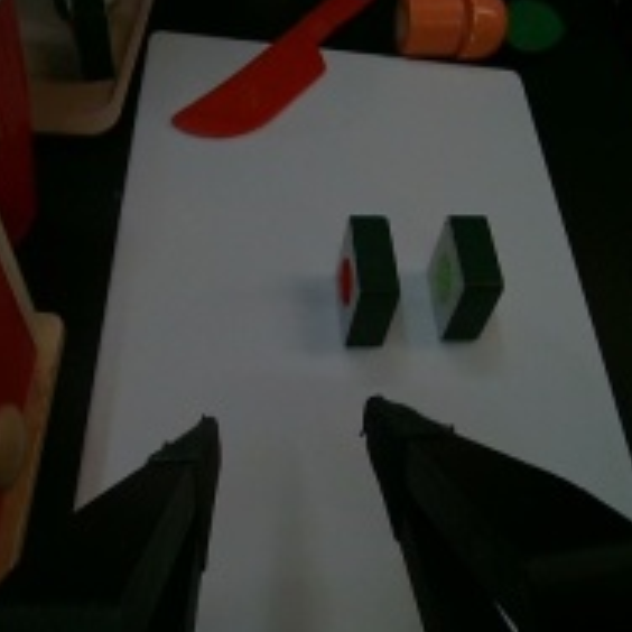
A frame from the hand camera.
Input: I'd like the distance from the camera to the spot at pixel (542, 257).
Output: approx. 12.2 inches
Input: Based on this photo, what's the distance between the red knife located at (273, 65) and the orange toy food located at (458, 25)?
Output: approx. 5.0 inches
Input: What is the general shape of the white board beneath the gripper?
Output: Rectangular with rounded corners.
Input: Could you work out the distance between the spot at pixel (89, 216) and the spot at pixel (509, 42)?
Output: approx. 11.9 inches
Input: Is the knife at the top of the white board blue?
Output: No, it is red.
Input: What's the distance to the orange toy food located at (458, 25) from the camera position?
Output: approx. 14.2 inches
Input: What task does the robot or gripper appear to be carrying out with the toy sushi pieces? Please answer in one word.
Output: Grasping
